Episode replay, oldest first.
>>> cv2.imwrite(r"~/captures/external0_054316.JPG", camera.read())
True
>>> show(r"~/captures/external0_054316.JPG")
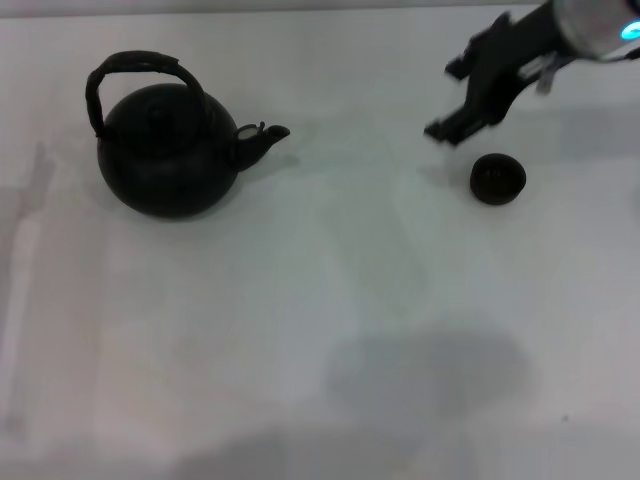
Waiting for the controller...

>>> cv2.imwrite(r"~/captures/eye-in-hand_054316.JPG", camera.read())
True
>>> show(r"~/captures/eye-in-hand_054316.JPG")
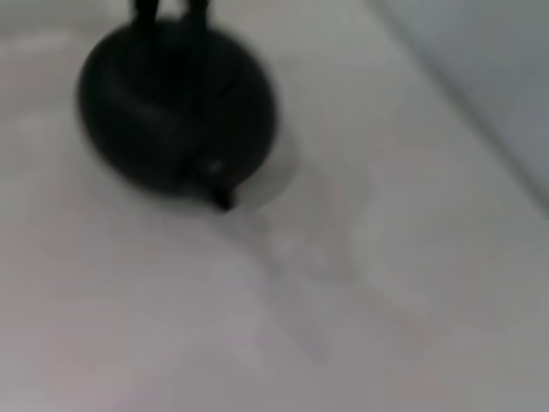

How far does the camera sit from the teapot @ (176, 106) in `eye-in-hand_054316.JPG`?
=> It's 28.1 centimetres away.
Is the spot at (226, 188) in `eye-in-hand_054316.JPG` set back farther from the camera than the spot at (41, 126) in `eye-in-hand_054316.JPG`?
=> No.
